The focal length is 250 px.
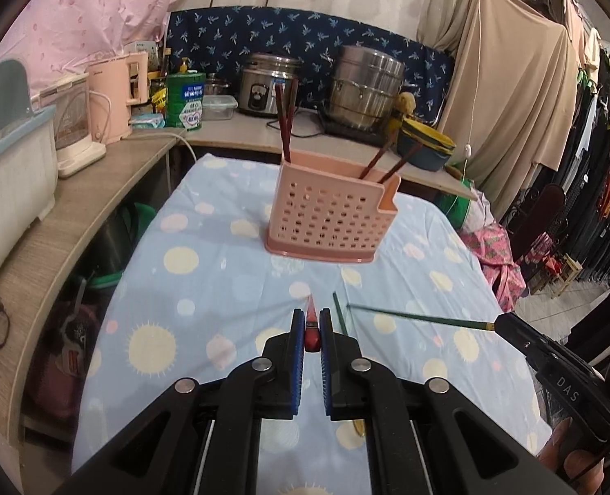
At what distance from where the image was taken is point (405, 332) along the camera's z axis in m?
0.32

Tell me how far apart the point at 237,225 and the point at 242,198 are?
0.08 metres

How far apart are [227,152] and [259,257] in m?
0.45

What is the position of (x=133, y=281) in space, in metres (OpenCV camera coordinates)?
(-0.232, 0.046, 0.281)

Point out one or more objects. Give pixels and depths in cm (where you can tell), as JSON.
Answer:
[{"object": "rice cooker", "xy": [266, 85], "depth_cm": 77.9}, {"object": "pink kettle", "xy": [112, 99]}, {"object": "pink perforated utensil holder", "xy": [331, 220], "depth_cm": 34.6}, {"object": "white bin", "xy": [13, 176]}, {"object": "wooden counter", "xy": [66, 229]}, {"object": "red chopstick", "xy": [311, 332], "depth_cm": 11.3}]

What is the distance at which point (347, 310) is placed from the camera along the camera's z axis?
334 mm

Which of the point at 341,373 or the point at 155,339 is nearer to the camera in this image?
the point at 341,373

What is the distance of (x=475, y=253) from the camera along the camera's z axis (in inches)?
35.06

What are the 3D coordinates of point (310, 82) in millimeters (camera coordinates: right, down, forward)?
(21, -806, 1037)

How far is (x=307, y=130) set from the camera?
85.1cm

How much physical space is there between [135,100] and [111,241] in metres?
0.38

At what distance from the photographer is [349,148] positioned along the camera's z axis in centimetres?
79.9

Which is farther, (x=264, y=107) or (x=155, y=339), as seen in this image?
(x=264, y=107)

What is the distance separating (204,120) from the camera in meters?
0.75

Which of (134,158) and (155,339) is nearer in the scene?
(155,339)

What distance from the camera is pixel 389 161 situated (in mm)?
806

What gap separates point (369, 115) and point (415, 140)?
7.55 inches

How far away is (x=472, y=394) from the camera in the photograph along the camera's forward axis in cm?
25.7
